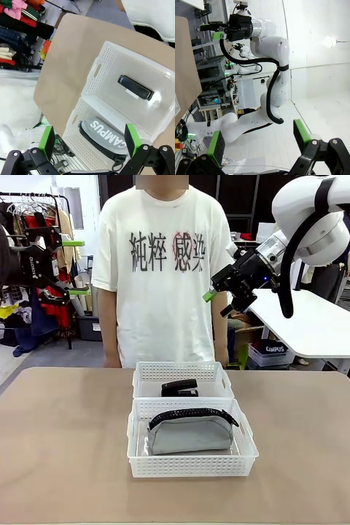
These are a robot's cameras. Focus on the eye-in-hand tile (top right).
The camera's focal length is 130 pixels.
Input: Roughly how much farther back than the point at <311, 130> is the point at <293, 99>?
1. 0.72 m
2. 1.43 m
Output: 2
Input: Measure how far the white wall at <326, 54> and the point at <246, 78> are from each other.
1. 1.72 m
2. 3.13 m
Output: 2
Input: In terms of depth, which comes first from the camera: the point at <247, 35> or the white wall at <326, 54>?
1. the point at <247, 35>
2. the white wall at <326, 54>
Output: 1
